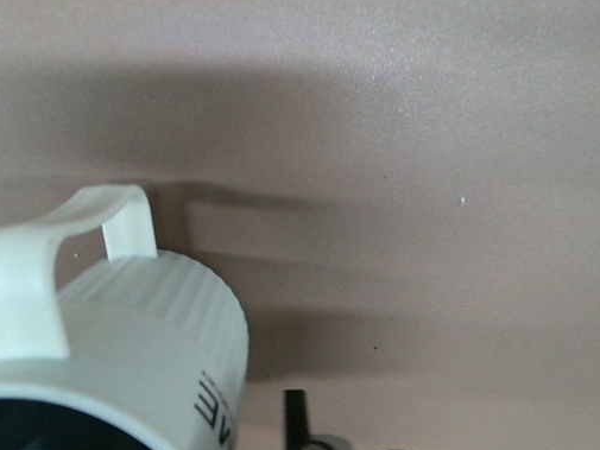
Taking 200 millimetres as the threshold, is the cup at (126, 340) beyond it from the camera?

No

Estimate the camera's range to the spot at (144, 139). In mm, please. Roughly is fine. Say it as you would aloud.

One hundred sixty-two millimetres

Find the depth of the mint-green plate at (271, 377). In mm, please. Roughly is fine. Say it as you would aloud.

Not in this picture

